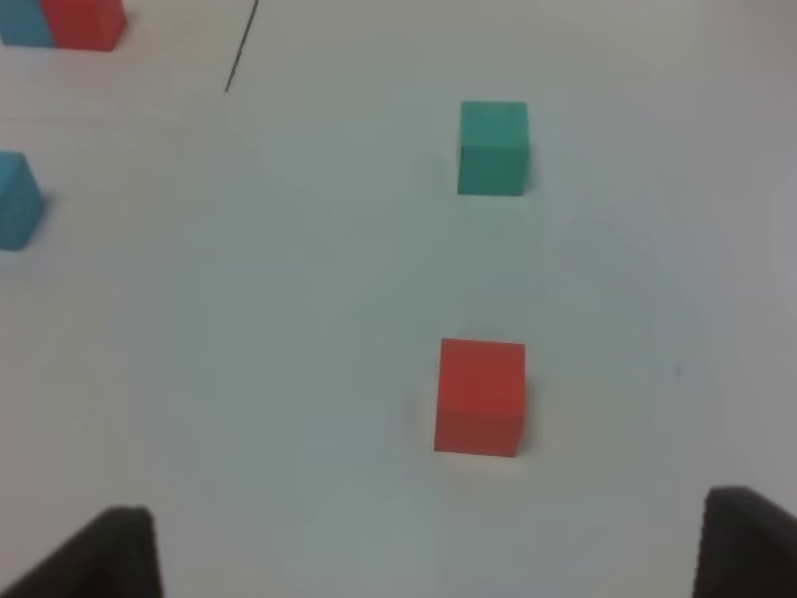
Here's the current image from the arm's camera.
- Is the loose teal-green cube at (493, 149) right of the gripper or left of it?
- Right
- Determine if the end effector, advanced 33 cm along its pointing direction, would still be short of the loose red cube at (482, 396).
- No
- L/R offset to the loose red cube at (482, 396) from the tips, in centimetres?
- Right: 5 cm
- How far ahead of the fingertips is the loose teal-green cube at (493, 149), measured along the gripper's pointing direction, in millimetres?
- 395 mm
